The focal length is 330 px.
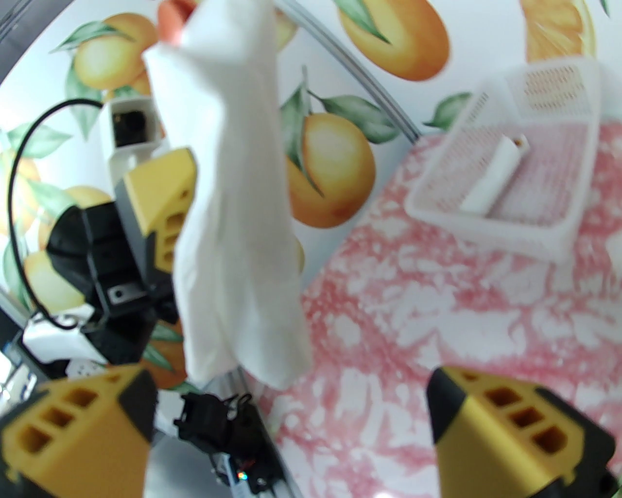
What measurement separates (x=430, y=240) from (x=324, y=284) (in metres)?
0.25

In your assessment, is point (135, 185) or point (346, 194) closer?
point (135, 185)

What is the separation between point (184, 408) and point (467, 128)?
61.7 centimetres

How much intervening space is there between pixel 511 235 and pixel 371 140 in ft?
1.93

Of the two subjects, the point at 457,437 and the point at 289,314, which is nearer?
the point at 457,437

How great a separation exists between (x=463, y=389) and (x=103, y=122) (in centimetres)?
25.4

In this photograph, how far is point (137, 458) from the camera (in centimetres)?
7.1

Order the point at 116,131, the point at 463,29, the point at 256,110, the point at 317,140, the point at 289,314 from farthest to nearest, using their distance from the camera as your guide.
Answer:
the point at 317,140, the point at 463,29, the point at 116,131, the point at 289,314, the point at 256,110

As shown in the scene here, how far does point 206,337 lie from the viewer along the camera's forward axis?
0.12 m

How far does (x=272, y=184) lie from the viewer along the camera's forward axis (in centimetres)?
12.0

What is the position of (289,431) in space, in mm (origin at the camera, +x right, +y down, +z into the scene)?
(-4, 305, 437)

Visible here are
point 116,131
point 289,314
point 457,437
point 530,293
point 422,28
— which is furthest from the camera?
point 422,28

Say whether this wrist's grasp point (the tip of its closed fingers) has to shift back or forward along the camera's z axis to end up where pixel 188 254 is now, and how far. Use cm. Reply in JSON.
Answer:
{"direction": "forward", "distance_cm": 2.3}

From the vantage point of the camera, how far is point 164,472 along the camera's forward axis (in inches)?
22.93

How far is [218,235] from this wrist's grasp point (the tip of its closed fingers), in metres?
0.06

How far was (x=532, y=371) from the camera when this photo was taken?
22.8 centimetres

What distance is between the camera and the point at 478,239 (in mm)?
392

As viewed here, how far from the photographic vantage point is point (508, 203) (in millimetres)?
388

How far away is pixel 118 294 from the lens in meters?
0.17

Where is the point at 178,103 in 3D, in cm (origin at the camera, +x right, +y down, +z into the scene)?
(-4.7, -5.4, 11.9)

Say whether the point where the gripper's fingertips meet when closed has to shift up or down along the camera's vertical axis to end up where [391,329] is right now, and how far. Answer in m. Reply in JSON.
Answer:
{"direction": "down", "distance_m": 0.087}

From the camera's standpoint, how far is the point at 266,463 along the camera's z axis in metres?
0.41

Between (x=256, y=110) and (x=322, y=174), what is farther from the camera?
(x=322, y=174)

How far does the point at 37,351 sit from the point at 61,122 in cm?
50.3

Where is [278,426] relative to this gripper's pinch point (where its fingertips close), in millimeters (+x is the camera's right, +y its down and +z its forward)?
(-25, 265, 373)

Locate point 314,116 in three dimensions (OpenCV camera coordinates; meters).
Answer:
(0.053, -0.282, 0.738)

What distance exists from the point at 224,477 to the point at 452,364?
17.14 inches
